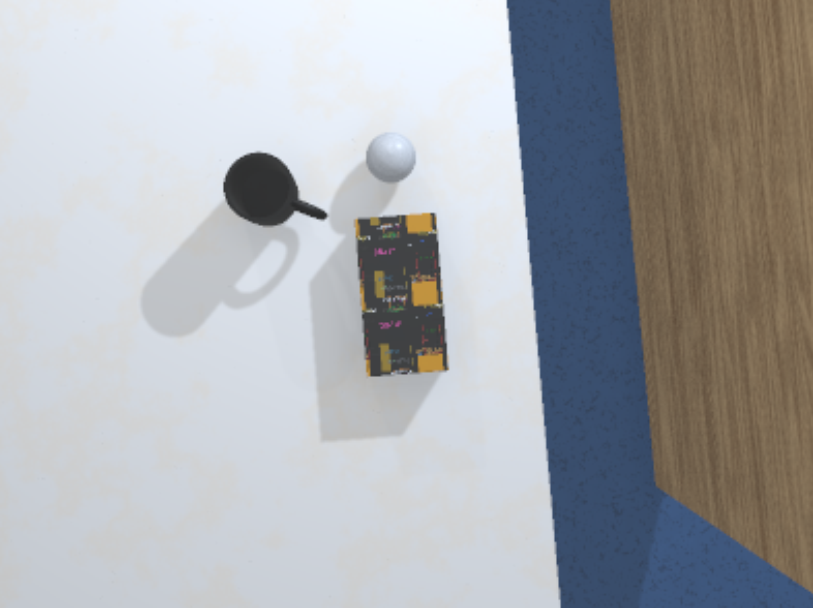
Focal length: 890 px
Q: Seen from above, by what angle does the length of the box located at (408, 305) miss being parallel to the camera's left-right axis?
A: 85°
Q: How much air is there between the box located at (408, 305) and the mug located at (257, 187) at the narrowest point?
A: 3.0 centimetres
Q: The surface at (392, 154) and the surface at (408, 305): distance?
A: 16.6 centimetres
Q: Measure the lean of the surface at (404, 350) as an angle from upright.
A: 90°
